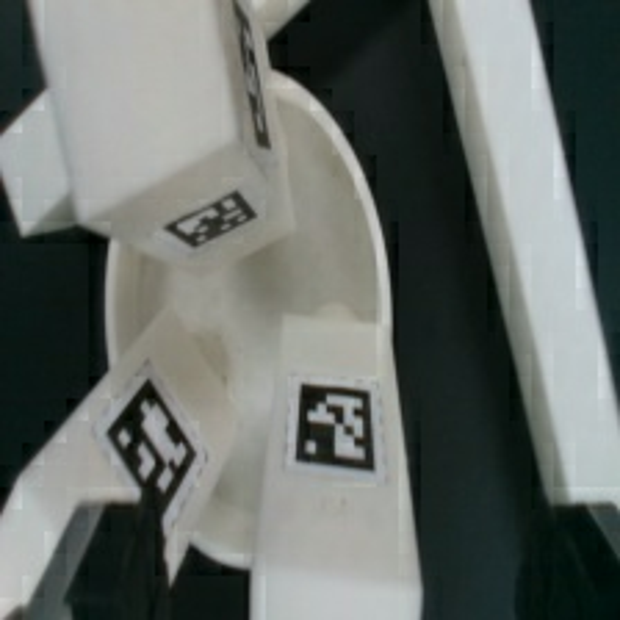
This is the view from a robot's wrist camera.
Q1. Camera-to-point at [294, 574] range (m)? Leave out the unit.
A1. 0.089

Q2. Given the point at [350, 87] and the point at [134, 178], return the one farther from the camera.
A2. point at [350, 87]

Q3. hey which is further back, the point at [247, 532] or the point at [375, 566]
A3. point at [247, 532]

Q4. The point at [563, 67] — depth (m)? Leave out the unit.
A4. 0.165

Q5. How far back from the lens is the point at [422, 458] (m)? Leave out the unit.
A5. 0.185

